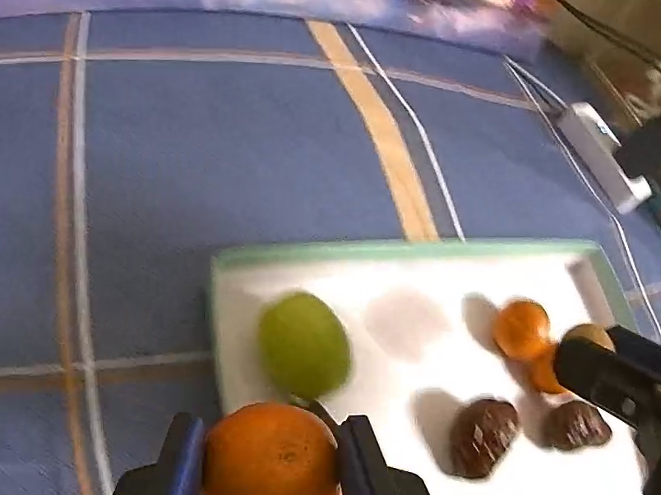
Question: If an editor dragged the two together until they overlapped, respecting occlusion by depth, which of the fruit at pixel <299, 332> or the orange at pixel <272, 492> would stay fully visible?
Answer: The orange.

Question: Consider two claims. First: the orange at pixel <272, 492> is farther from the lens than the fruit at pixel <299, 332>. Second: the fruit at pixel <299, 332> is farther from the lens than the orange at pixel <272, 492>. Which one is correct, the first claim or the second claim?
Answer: The second claim.

